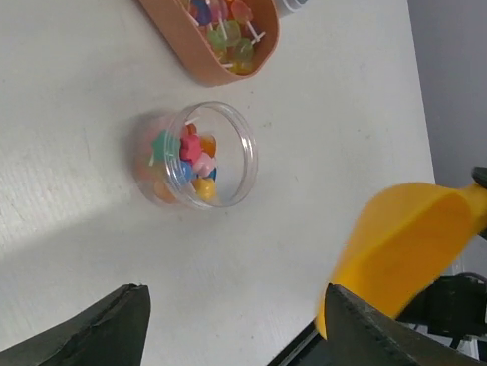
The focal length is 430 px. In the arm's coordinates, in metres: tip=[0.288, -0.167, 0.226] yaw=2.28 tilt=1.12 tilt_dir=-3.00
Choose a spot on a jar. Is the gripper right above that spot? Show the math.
Jar: pixel (194, 156)
Where the gripper would land: (10, 265)
Error right in the picture ≈ 0.122 m
Error up in the picture ≈ 0.084 m
Picture right, in the arm's axes = (cos(yaw), sin(yaw)) = (cos(2.28), sin(2.28)) = (-0.651, 0.759)
Picture up, in the arm's axes = (-sin(yaw), cos(yaw)) = (-0.759, -0.651)
Move = error right × picture right + error up × picture up = 0.122 × (-0.651, 0.759) + 0.084 × (-0.759, -0.651) = (-0.143, 0.038) m
New position = tip + move = (0.288, -0.167) + (-0.143, 0.038) = (0.145, -0.129) m
Length of the move = √((-0.143)² + 0.038²) = 0.148 m
Lined up (within 0.02 m)? 0.148 ≥ 0.02, so no
